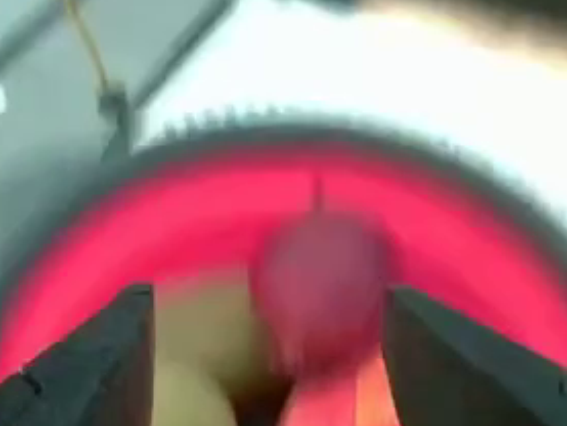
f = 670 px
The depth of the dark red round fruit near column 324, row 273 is 0.196 meters.
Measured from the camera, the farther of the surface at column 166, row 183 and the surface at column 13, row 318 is the surface at column 166, row 183.
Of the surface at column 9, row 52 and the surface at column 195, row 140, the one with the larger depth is the surface at column 9, row 52.
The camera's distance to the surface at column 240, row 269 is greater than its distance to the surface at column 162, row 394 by 0.061 meters.
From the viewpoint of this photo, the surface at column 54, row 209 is 0.212 meters away.
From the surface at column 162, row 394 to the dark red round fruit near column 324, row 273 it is 0.057 meters.
